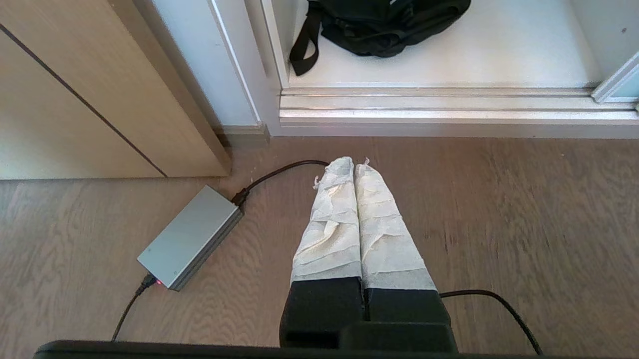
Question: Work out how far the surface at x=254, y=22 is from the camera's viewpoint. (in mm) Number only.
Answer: 620

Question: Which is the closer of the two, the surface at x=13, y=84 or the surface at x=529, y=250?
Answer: surface at x=13, y=84

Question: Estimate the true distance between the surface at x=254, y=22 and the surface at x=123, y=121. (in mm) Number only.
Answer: 306

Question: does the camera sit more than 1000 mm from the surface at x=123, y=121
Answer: No

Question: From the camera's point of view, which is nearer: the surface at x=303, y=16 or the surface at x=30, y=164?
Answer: surface at x=30, y=164

